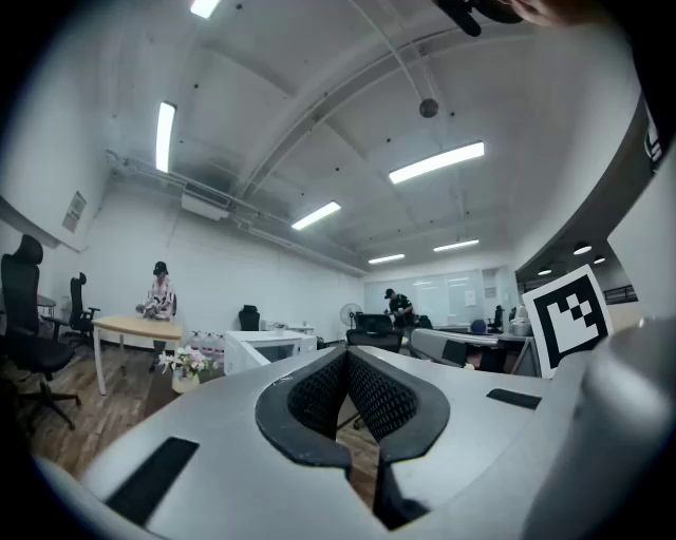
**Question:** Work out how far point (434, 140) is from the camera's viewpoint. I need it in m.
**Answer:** About 2.032m from the camera.

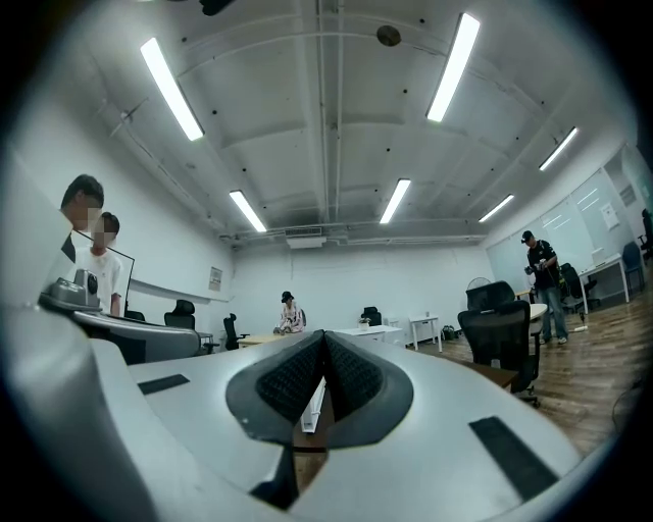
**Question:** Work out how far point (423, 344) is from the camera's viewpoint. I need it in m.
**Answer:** About 3.439m from the camera.

